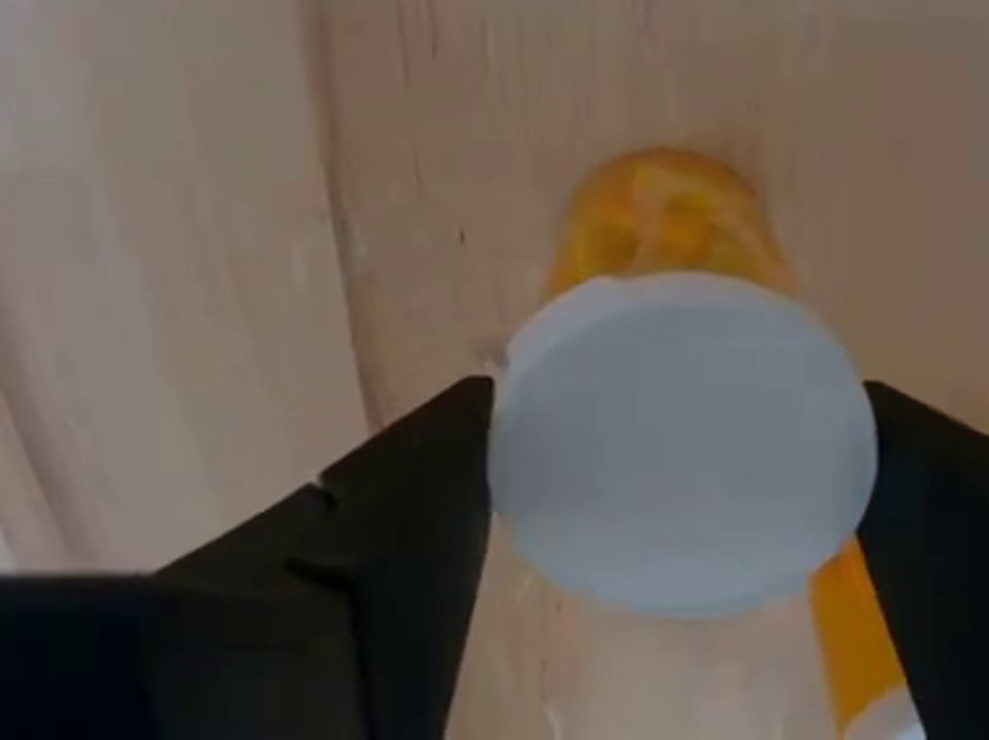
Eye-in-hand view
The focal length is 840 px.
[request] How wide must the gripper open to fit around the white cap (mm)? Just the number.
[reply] 42
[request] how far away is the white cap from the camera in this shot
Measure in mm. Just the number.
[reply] 94
